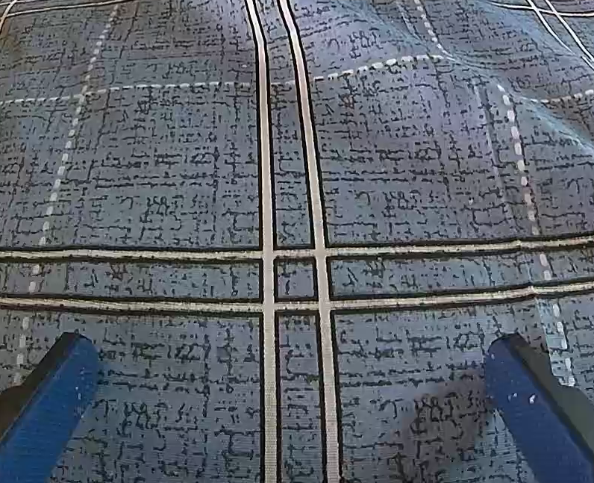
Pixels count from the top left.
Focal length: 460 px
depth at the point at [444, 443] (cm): 10.3
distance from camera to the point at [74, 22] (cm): 18.3
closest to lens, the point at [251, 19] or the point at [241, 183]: point at [241, 183]
